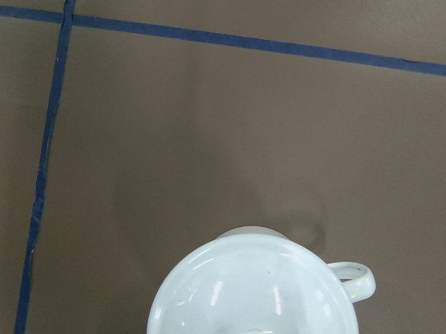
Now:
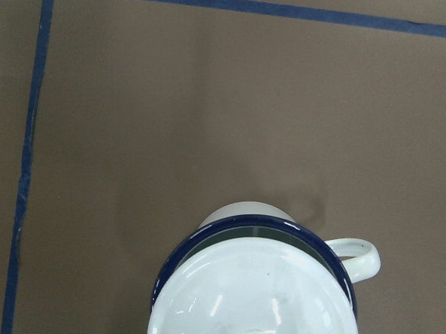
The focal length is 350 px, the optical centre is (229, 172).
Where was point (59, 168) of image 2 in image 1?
[72, 192]
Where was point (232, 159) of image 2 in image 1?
[237, 187]
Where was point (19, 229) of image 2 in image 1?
[32, 250]
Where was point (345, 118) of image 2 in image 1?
[344, 149]
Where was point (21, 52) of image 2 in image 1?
[38, 82]
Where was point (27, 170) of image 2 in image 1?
[41, 194]
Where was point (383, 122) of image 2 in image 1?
[379, 153]
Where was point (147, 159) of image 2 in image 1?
[156, 185]
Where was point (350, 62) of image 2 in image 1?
[349, 96]
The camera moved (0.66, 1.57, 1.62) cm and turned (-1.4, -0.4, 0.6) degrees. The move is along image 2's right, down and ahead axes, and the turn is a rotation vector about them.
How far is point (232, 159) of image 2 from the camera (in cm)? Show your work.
In image 1: (237, 187)
Lens distortion: small
Corrected for the turn = (237, 187) rotated by (1.4, 0.4, -0.6) degrees = (240, 178)
Parallax in y = 178 - 159 = 19 px
Pixels from centre = 178 - 172 = 6 px
Depth = (focal length · move down - pixels from centre · move ahead) / parallax = (350 · 1.57 - 6 · 1.62) / 19 = (549.5 - 9.72) / 19 = 539.78 / 19 = 28.4 cm
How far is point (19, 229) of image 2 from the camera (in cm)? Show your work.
In image 1: (32, 250)
Lens distortion: small
Corrected for the turn = (32, 250) rotated by (1.4, 0.4, -0.6) degrees = (37, 243)
Parallax in x = 37 - 19 = 18 px
Pixels from centre = 37 - 229 = -192 px
Depth = (focal length · move right - pixels from centre · move ahead) / parallax = (350 · 0.66 - (-192) · 1.62) / 18 = (231 - (-311.04)) / 18 = 542.04 / 18 = 30.1 cm
